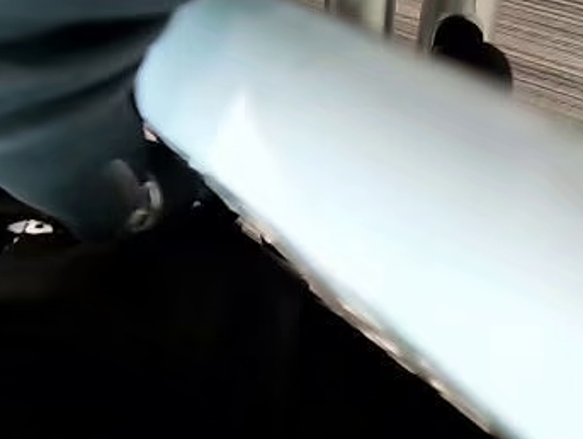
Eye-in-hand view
1. Is the camera more than 33 millimetres away from the spot at (407,239)?
yes
2. I need to know if the spot at (283,84) is closer than 100 millimetres to the camera.
yes
3. Give me the range from the camera to the spot at (291,216). In mm, please. Roughly is fine. Write numbers in words.
eighty-three millimetres
4. Report the depth value at the spot at (452,363). In mm, please. Roughly is fine. Write numbers in words.
seventy-four millimetres
5. Range to the spot at (366,193)? In mm, please. Roughly is fine. Write numbers in words.
seventy-five millimetres
